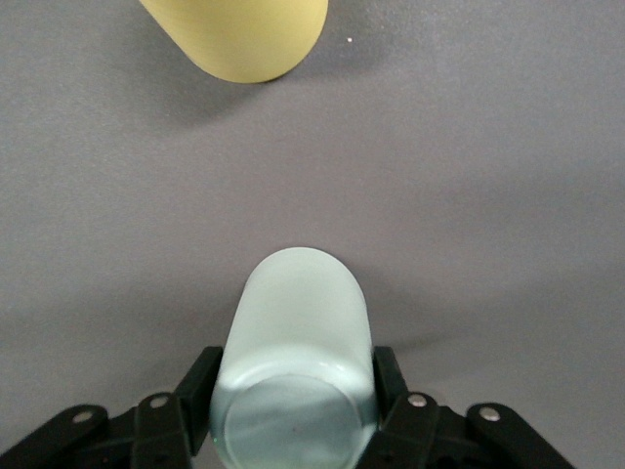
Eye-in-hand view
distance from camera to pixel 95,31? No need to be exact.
Its depth is about 17 cm.
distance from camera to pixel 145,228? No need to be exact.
Its depth is about 19 cm.
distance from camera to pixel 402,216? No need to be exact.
Its depth is about 19 cm.
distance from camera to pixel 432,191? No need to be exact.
Its depth is about 19 cm.
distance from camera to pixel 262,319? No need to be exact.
Its depth is about 14 cm.
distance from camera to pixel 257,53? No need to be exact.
Its depth is about 15 cm.
